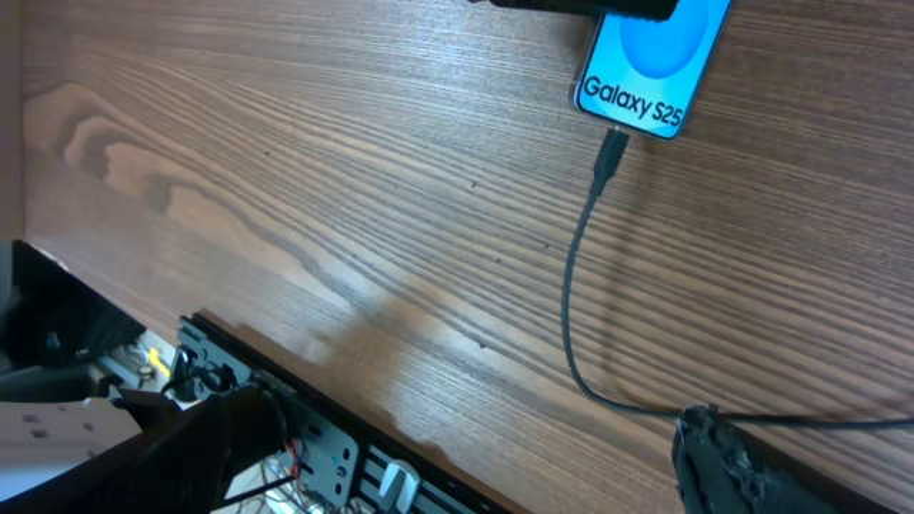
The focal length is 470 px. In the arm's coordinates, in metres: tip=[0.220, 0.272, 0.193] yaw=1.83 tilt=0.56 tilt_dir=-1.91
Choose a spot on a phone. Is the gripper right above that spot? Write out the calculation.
Phone: pixel (646, 64)
Going straight down, the gripper lands at: (612, 277)
Offset right in the image ≈ 0.016 m
Offset up in the image ≈ 0.111 m
Image right, in the arm's axes = (cos(yaw), sin(yaw)) = (cos(1.83), sin(1.83)) = (-0.256, 0.967)
Image up, in the arm's axes = (-sin(yaw), cos(yaw)) = (-0.967, -0.256)
Move = offset right · image right + offset up · image up = 0.016 · (-0.256, 0.967) + 0.111 · (-0.967, -0.256) = (-0.111, -0.013) m
Goal = tip + move = (0.220, 0.272) + (-0.111, -0.013) = (0.109, 0.259) m
Length of the move = √((-0.111)² + (-0.013)²) = 0.112 m
Lined up (within 0.02 m)? 0.112 ≥ 0.02, so no
